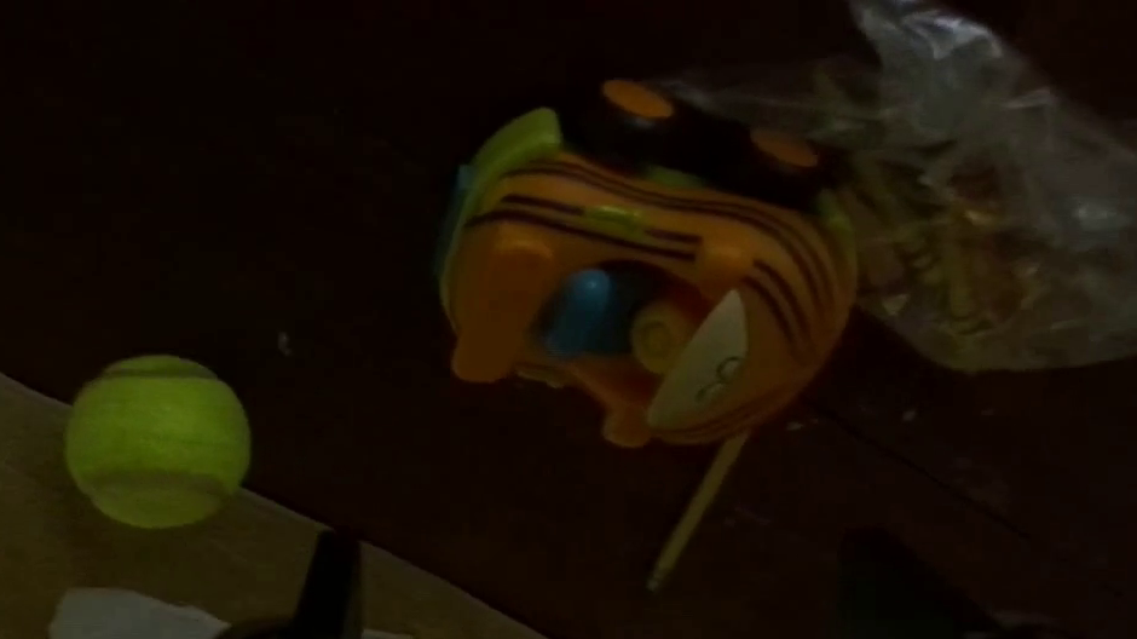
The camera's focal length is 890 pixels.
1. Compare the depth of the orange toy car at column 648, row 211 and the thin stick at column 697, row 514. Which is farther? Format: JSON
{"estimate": "thin stick"}
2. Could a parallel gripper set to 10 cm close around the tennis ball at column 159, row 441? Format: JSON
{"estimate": true}
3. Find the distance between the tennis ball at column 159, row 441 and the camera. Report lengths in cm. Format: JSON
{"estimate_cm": 28.6}
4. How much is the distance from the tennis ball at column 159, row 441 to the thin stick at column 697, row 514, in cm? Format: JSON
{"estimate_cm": 21.5}
